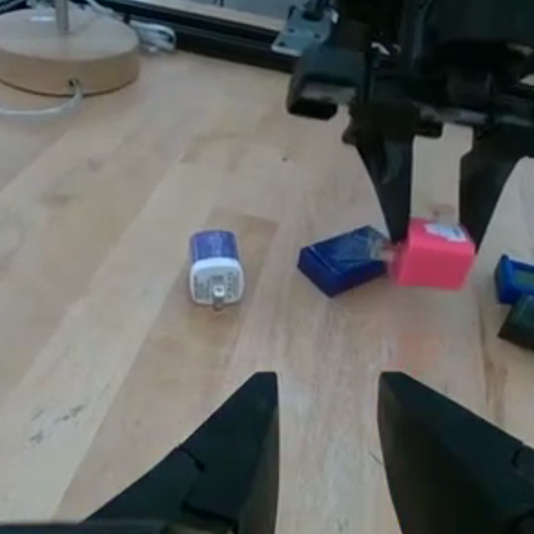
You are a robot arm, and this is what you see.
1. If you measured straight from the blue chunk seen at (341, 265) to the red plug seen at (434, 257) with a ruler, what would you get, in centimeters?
Roughly 6.1 centimeters.
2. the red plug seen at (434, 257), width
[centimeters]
Roughly 4.4 centimeters.
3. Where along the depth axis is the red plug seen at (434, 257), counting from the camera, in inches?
Roughly 12.8 inches.
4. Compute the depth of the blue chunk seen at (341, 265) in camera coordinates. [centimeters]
Roughly 36.4 centimeters.
